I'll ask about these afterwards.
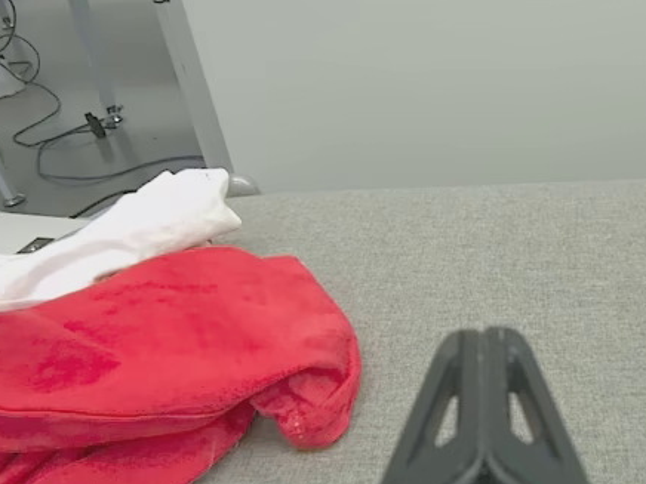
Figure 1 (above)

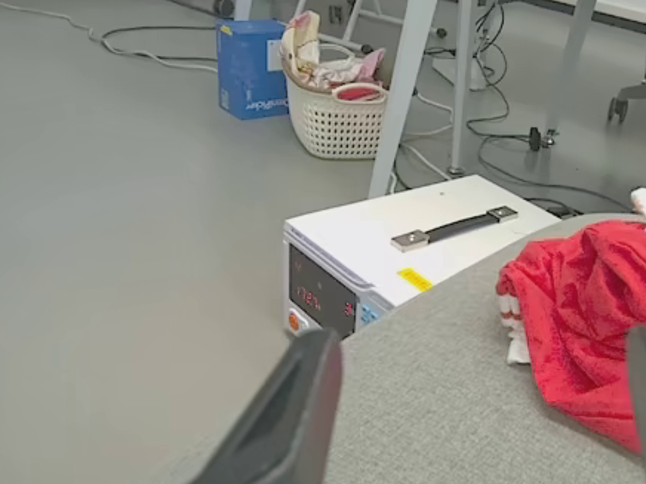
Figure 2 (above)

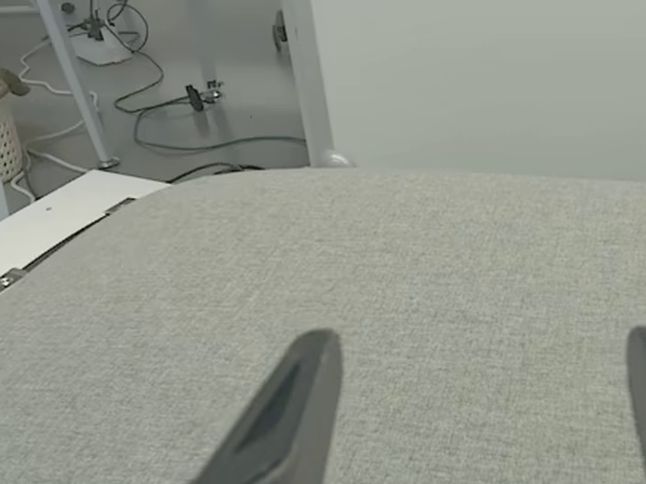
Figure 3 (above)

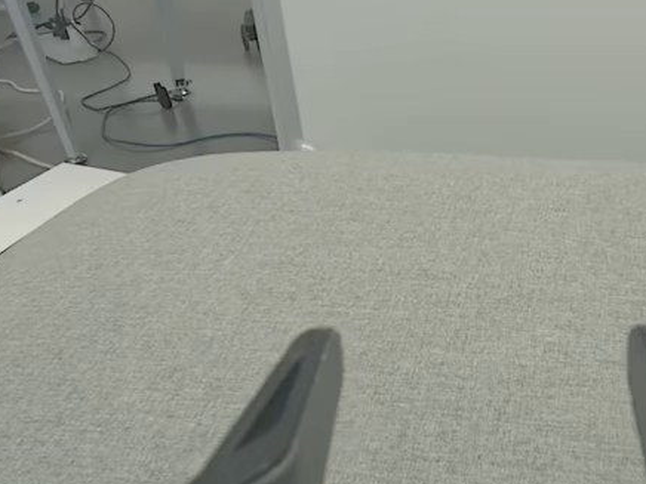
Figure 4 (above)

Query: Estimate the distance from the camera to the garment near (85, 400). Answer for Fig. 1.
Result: 0.271 metres
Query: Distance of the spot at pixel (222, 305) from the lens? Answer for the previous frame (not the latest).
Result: 0.333 metres
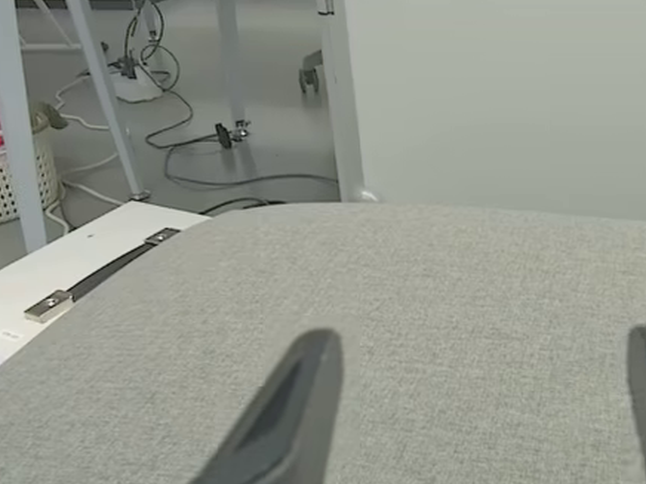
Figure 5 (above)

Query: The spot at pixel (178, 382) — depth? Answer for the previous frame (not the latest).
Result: 0.287 metres
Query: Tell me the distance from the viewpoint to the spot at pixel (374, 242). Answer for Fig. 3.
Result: 0.356 metres
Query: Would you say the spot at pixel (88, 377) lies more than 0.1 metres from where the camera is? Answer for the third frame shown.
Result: yes
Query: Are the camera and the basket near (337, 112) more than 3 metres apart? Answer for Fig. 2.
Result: no
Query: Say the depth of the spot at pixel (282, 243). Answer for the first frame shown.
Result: 0.435 metres
